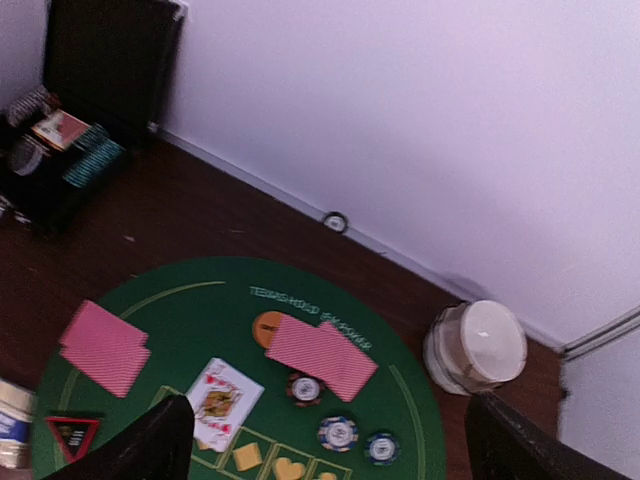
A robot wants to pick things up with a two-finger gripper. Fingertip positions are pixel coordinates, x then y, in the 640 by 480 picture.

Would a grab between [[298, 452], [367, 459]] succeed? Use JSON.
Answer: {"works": false, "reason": "slips"}

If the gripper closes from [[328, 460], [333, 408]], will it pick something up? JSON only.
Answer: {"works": true}

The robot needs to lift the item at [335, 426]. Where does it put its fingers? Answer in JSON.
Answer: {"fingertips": [[330, 409], [338, 460]]}

